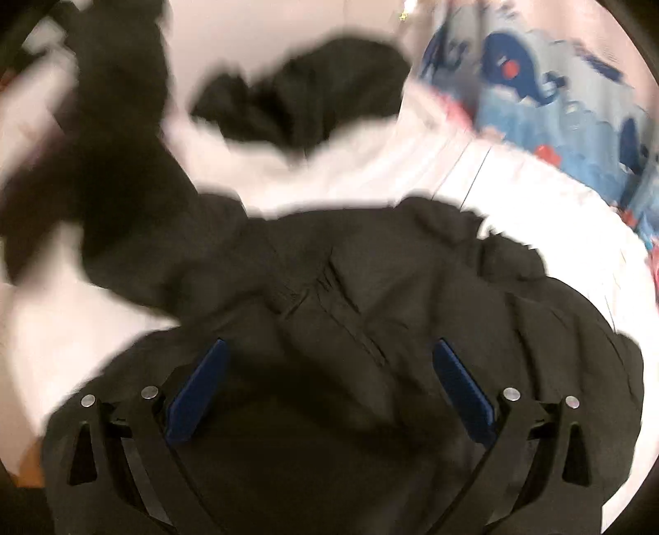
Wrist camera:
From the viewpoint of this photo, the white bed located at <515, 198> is 17 inches away.
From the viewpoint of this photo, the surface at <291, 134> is 15 inches away.
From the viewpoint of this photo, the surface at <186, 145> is 13 inches away.
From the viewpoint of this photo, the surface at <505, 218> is 16 inches away.
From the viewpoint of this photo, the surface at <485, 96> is 21 inches away.
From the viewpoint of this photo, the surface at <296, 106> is 14 inches away.
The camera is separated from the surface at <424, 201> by 12 inches.
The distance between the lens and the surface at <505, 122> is 22 inches.
